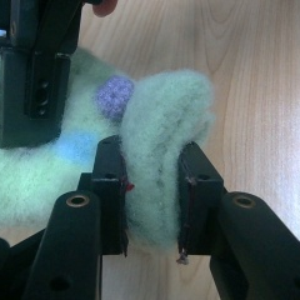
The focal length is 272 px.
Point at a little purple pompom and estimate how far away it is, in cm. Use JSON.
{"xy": [115, 96], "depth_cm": 9.1}
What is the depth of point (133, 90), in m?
0.094
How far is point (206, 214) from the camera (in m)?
0.075
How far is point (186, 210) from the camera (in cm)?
7.6
